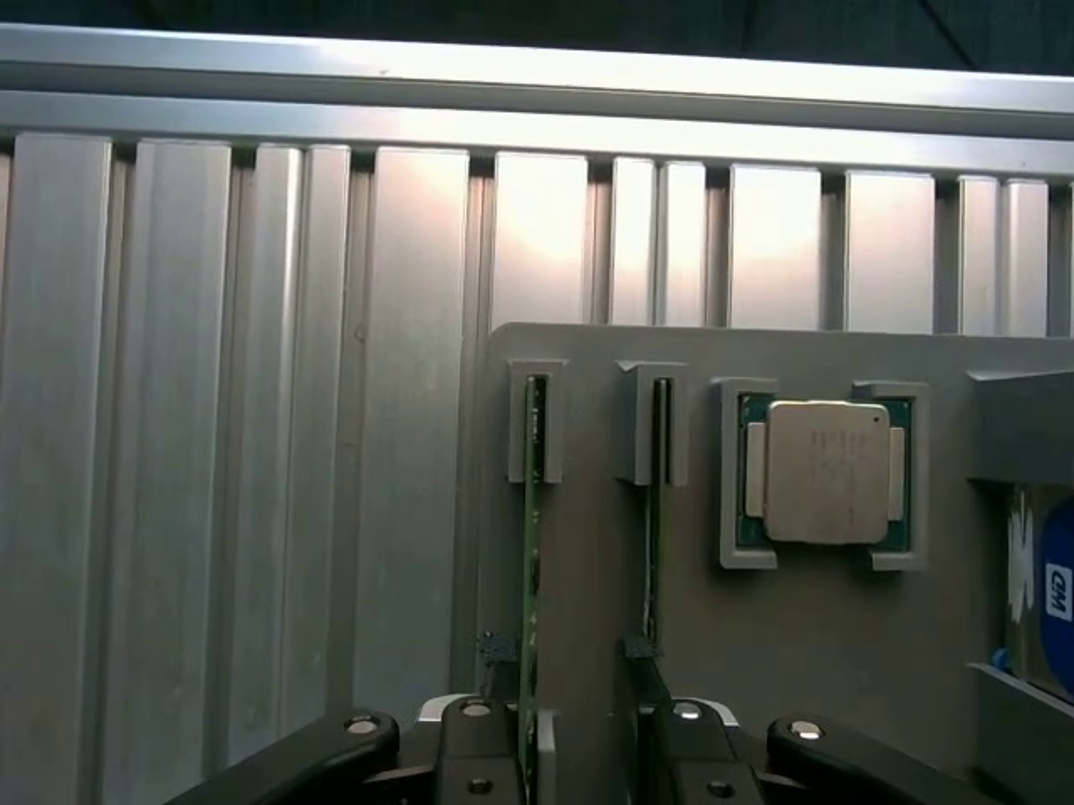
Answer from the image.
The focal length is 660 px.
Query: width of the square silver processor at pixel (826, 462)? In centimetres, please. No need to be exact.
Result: 4 centimetres
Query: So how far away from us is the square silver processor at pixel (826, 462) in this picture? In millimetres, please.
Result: 198 millimetres
